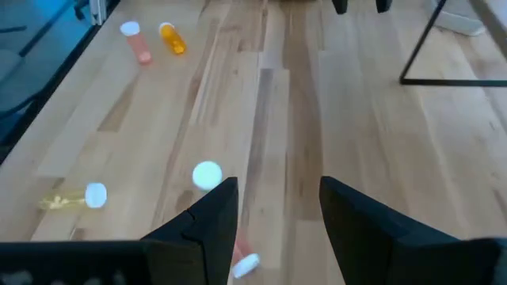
By how much, and which way, is the yellow bottle near (171, 38) off to the side of the gripper?
Answer:
Left: 157 mm.
Measured only along the gripper's pointing direction, how far away from the fingertips is the yellow bottle near (171, 38)?
Answer:
367 mm.
